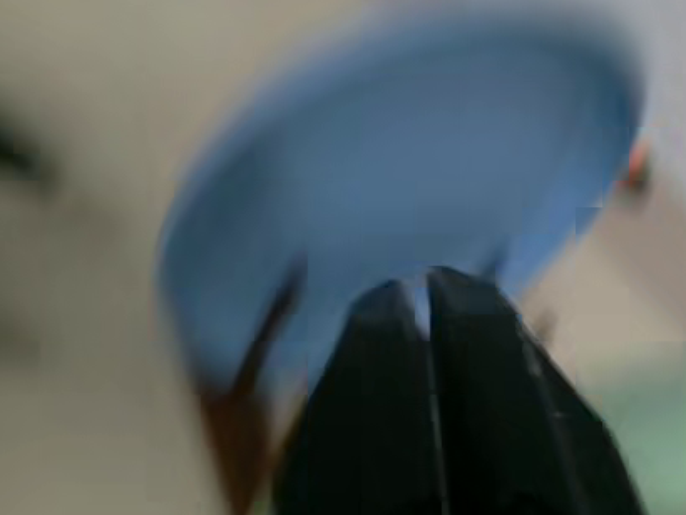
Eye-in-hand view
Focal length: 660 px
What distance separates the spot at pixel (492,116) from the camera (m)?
0.220 m
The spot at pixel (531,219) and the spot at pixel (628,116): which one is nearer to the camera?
the spot at pixel (628,116)
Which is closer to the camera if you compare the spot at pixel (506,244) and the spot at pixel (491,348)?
the spot at pixel (491,348)
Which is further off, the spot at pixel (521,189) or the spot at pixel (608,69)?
the spot at pixel (521,189)
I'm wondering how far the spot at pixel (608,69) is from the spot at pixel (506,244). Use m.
0.090 m
